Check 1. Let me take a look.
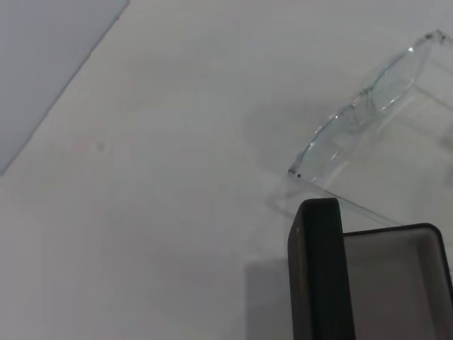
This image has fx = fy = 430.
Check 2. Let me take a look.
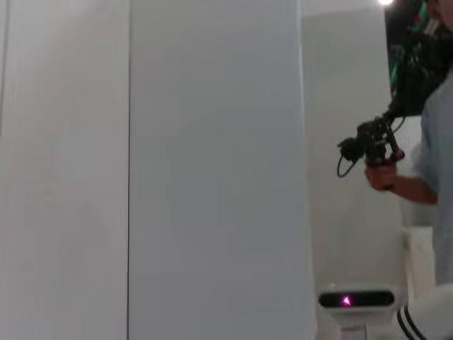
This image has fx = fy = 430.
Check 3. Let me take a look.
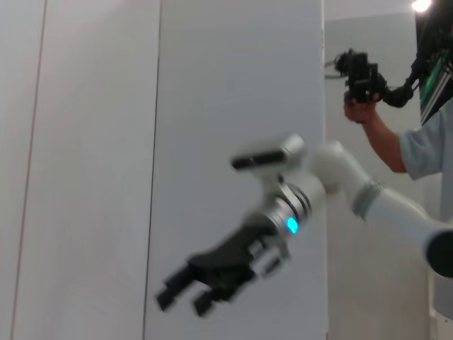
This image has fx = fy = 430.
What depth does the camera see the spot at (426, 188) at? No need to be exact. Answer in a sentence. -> In this image, the depth of the spot at (426, 188) is roughly 183 cm.
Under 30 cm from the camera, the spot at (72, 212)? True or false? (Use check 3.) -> False
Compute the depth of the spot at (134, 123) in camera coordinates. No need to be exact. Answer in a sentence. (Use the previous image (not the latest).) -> The camera sees the spot at (134, 123) at a depth of 97 cm.
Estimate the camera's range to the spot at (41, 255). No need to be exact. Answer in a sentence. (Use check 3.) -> The distance between the lens and the spot at (41, 255) is 64 cm.
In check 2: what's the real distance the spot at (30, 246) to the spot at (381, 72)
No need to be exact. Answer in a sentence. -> As the crow flies, the spot at (30, 246) to the spot at (381, 72) is 172 cm.
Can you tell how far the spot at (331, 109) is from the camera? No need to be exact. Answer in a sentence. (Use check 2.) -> The z-distance from the camera to the spot at (331, 109) is 195 cm.
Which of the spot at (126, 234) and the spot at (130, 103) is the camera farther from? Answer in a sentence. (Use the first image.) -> Of the spot at (126, 234) and the spot at (130, 103), the one farther from the camera is the spot at (130, 103).
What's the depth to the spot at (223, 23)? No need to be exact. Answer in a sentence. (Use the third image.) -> The camera is separated from the spot at (223, 23) by 102 cm.
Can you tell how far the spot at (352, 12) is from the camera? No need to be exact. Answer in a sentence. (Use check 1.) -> The camera depth at the spot at (352, 12) is 37 cm.
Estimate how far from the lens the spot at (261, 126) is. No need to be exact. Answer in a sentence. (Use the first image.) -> The camera sees the spot at (261, 126) at a depth of 34 cm.
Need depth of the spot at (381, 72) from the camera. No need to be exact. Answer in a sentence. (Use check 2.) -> In camera coordinates, the spot at (381, 72) has a depth of 193 cm.
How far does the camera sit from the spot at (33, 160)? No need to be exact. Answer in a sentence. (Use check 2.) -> The spot at (33, 160) has a depth from the camera of 64 cm.
